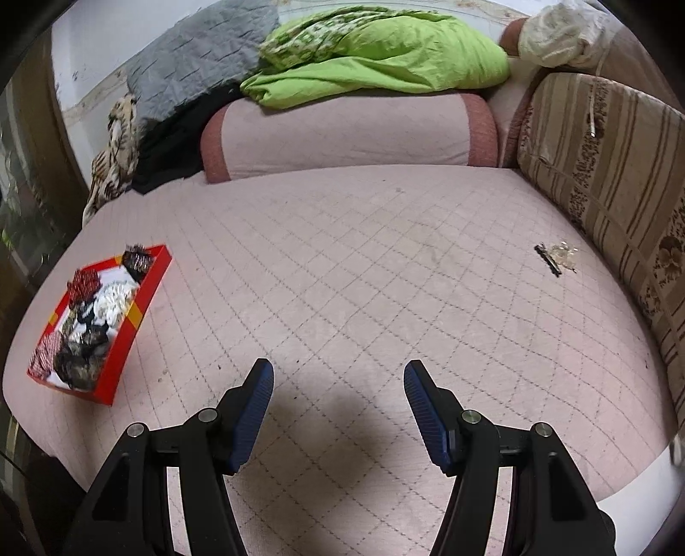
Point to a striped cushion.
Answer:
(608,162)

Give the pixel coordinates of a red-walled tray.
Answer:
(141, 295)

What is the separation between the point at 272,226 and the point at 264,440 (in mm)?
314

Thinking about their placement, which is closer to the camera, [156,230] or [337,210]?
[337,210]

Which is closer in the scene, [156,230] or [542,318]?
[542,318]

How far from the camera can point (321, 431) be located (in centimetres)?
18.9

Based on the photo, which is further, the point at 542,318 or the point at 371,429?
the point at 542,318

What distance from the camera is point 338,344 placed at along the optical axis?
248mm

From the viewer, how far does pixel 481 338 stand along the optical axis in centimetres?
22.8

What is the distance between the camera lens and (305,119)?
523 millimetres

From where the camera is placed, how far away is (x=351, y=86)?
475 millimetres

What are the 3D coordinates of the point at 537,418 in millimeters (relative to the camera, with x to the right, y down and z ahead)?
(171, 106, 159)

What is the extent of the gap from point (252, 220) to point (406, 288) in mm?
285

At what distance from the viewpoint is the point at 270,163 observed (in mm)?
589

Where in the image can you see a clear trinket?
[555,257]

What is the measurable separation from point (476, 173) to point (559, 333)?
0.449 meters

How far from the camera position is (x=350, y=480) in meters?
0.160

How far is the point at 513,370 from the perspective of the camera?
0.196 m

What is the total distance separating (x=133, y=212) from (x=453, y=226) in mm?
774

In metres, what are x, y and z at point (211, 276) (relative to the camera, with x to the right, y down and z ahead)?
(-0.174, -0.027, 0.333)
